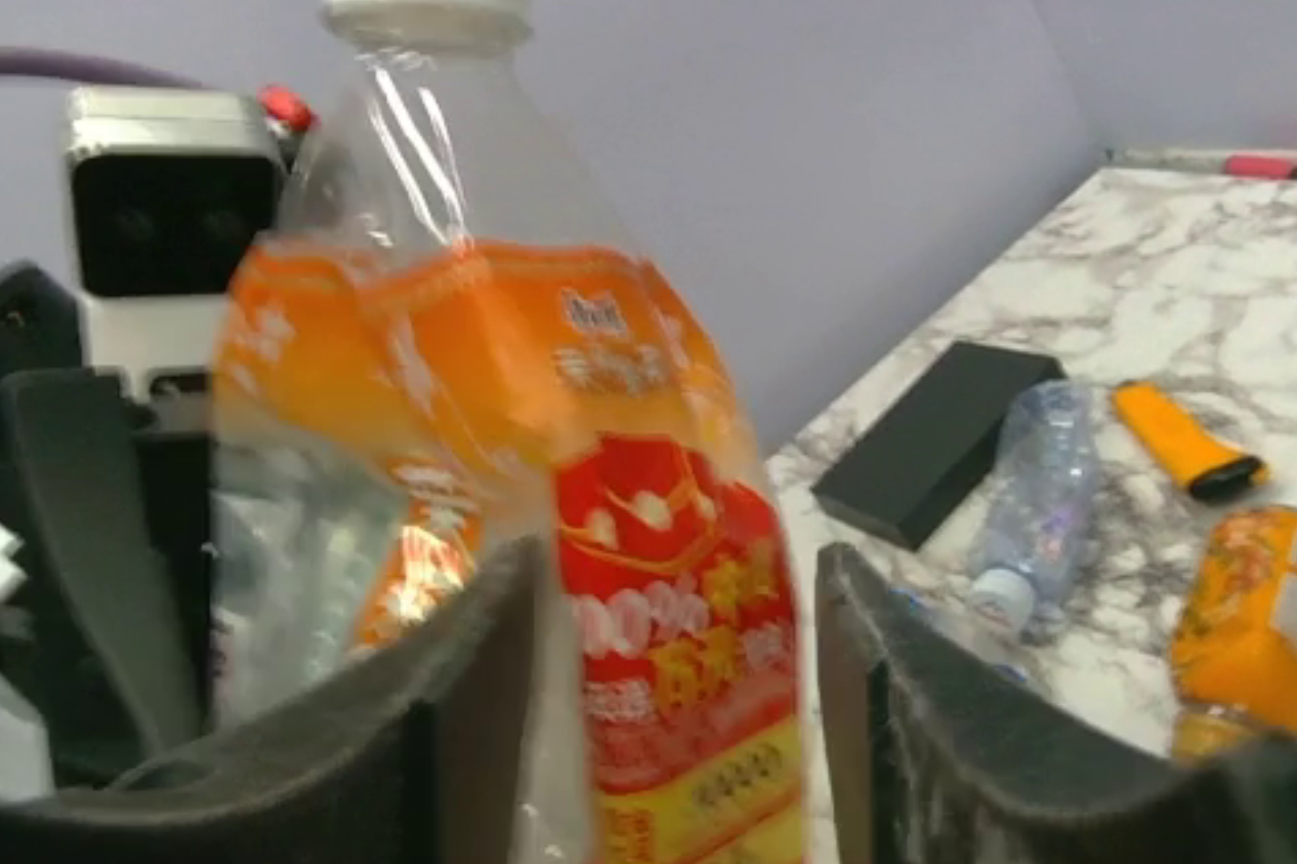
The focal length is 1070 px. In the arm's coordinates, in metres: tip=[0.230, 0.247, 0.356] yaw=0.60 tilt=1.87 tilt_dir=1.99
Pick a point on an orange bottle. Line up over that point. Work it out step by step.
Orange bottle: at (1268, 622)
Where the gripper would land: (680, 567)
Error right in the image ~ 0.092 m
Error up in the image ~ 0.209 m, after correcting for the viewing angle (in raw pixels, the point is below the landing spot)
Image right, in the arm's axes = (cos(yaw), sin(yaw)) = (cos(0.60), sin(0.60)) = (0.825, 0.565)
Image up, in the arm's axes = (-sin(yaw), cos(yaw)) = (-0.565, 0.825)
Move = error right * image right + error up * image up = 0.092 * (0.825, 0.565) + 0.209 * (-0.565, 0.825) = (-0.042, 0.224) m
Target = tip + move = (0.230, 0.247) + (-0.042, 0.224) = (0.188, 0.471) m
Length of the move = sqrt((-0.042)**2 + 0.224**2) = 0.228 m
Lined up already (within 0.02 m)? 0.228 >= 0.02, so no
